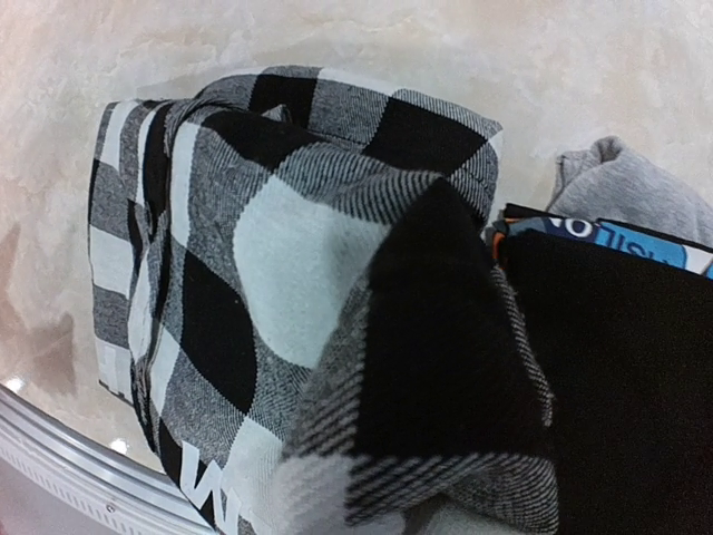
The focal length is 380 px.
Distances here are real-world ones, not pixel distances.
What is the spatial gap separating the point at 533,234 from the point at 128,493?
38.4 centimetres

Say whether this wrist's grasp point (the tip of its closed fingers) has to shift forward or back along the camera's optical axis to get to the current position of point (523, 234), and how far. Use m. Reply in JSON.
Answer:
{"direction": "forward", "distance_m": 0.054}

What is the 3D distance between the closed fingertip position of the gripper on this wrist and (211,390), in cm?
5.2

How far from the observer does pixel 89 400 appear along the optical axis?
0.247 m

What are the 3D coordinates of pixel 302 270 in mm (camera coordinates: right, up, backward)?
(-11, -1, -75)

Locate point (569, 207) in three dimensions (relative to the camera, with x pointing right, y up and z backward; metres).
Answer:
(0.106, 0.029, -0.169)

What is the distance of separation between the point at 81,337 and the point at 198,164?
23.3cm

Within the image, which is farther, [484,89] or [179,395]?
[484,89]

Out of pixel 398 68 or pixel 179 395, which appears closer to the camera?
pixel 179 395

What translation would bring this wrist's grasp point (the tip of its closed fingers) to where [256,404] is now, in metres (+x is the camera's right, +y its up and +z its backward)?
(-0.029, 0.015, -0.003)

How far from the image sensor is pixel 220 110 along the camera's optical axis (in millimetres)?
99

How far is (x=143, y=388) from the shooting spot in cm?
14.9

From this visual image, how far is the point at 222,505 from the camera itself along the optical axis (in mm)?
115

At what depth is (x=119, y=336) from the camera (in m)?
0.187

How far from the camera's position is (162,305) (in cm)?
12.5

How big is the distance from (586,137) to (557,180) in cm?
3.2

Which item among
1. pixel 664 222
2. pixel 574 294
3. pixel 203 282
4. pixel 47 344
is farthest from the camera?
pixel 47 344

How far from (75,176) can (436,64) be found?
0.805 feet

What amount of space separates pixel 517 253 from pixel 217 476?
14.2cm

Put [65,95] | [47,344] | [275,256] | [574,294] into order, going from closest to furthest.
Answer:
[275,256] → [574,294] → [65,95] → [47,344]

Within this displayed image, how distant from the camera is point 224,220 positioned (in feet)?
0.290

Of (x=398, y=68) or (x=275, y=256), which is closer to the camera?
(x=275, y=256)

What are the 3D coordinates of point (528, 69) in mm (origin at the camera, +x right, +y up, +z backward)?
(94, 108, -177)

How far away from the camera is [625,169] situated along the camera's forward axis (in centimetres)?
14.4

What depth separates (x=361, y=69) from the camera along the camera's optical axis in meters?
0.185

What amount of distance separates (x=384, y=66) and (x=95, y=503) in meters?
0.468

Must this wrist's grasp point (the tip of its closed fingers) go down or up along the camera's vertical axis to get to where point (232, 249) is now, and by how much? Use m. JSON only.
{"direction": "up", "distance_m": 0.057}
